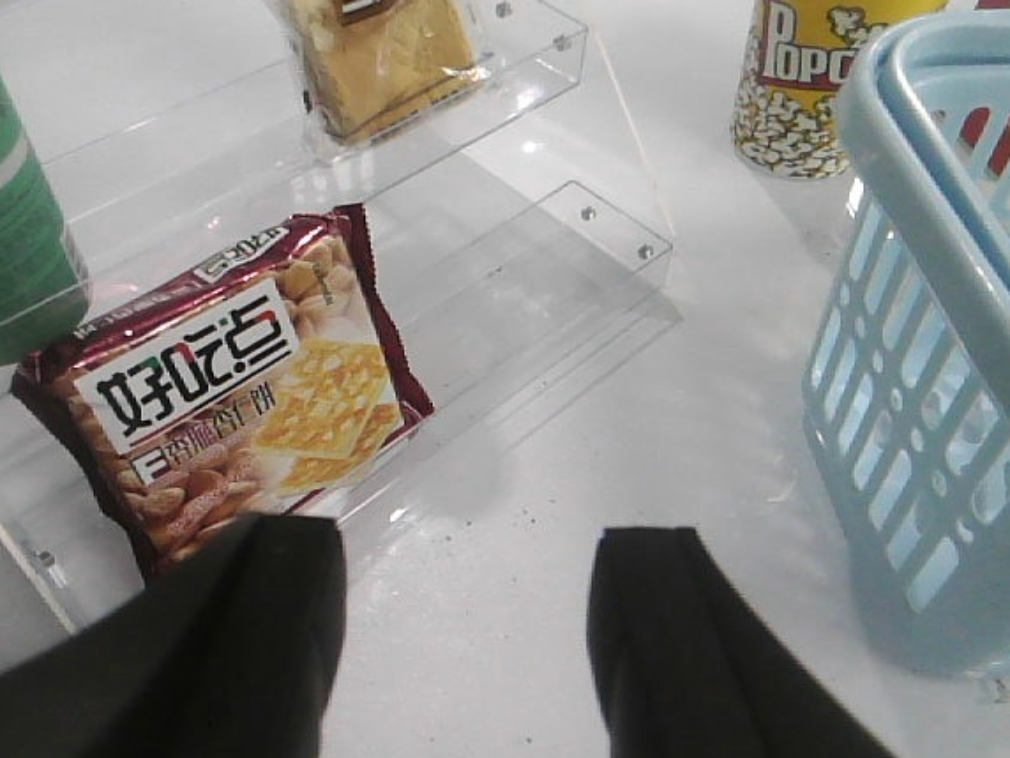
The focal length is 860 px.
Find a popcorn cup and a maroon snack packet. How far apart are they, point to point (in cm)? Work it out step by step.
Popcorn cup: at (807, 37), depth ≈ 48.9 cm
Maroon snack packet: at (251, 387), depth ≈ 34.1 cm
Gap across the image ≈ 33.5 cm
Depth gap = 48.9 - 34.1 = 14.8 cm
Distance = sqrt(gap across the image^2 + depth gap^2) = sqrt(33.5^2 + 14.8^2) = 36.6 cm
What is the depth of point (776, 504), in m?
0.41
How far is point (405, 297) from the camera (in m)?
0.49
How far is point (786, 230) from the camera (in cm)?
53.2
